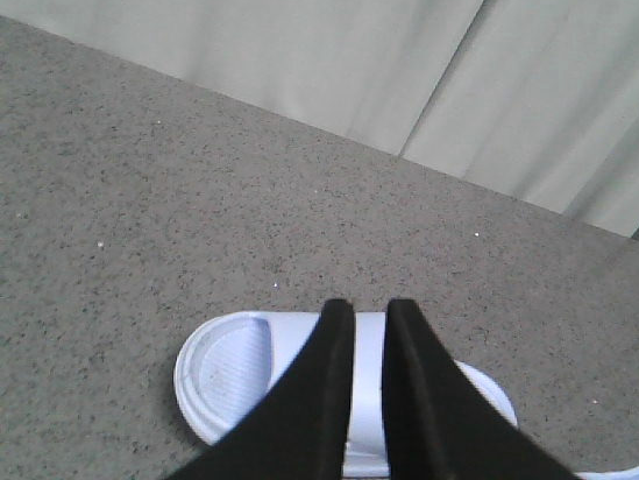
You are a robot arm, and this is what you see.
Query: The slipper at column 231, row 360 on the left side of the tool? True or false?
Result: True
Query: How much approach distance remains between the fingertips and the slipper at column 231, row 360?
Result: About 19.2 centimeters
